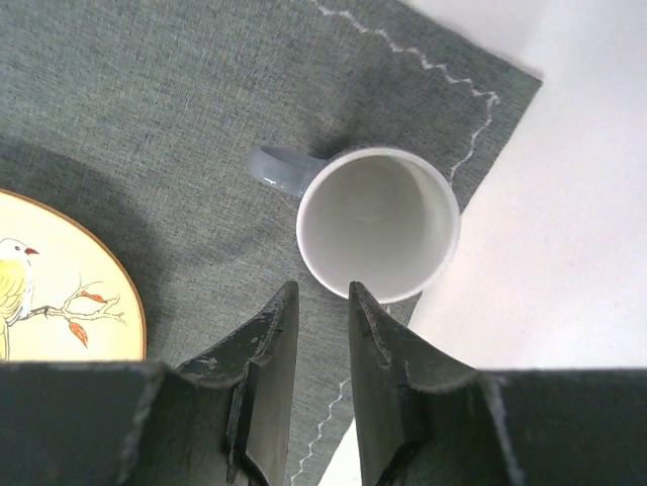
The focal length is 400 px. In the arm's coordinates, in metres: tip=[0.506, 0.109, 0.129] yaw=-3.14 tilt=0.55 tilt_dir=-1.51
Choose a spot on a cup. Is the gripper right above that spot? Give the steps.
Cup: pixel (378, 218)
Where the gripper would land: (324, 252)
Offset right in the image ≈ 0.030 m
Offset up in the image ≈ 0.001 m
Image right, in the arm's axes = (cos(yaw), sin(yaw)) = (cos(-3.14), sin(-3.14)) = (-1.000, -0.002)
Image up, in the arm's axes = (-sin(yaw), cos(yaw)) = (0.002, -1.000)
Move = offset right × image right + offset up × image up = 0.030 × (-1.000, -0.002) + 0.001 × (0.002, -1.000) = (-0.030, -0.001) m
Goal = tip + move = (0.506, 0.109) + (-0.030, -0.001) = (0.476, 0.108) m
Length of the move = √((-0.030)² + (-0.001)²) = 0.030 m
Lined up (within 0.02 m)? 0.030 ≥ 0.02, so no
